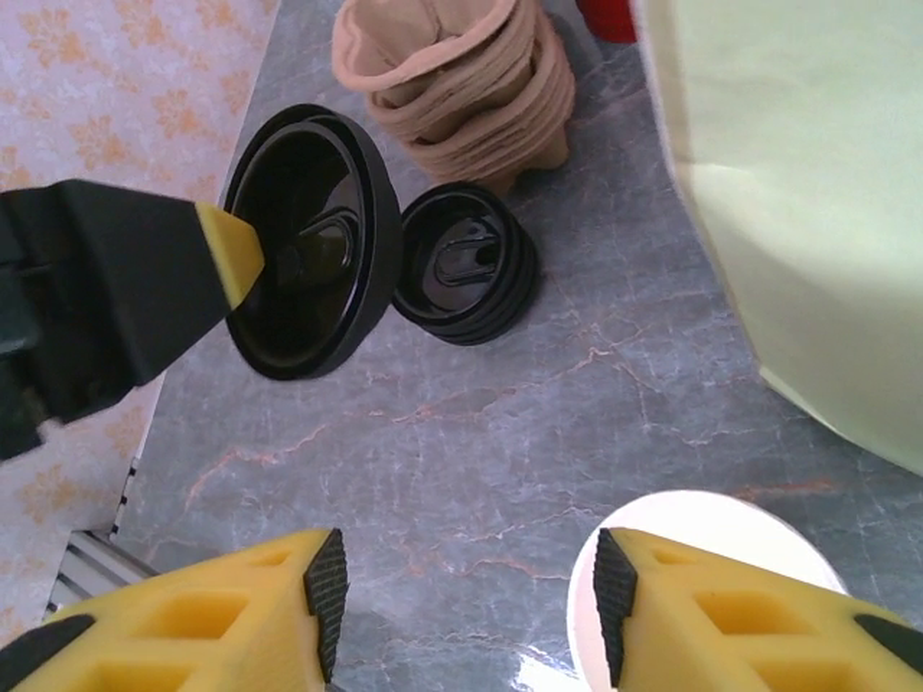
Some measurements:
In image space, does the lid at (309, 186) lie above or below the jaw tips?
The lid at (309, 186) appears above the jaw tips in the shot.
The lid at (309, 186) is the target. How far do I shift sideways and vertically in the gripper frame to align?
Go 5.8cm to the left and 3.3cm up.
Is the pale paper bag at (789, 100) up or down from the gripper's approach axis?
Shift up.
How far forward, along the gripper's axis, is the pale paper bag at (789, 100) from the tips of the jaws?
About 1.7cm, forward only.
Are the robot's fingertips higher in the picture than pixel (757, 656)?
Yes.
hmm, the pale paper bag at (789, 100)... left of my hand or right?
Right, judging by the image.
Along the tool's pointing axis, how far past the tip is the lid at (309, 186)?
14.1cm in the pointing direction.
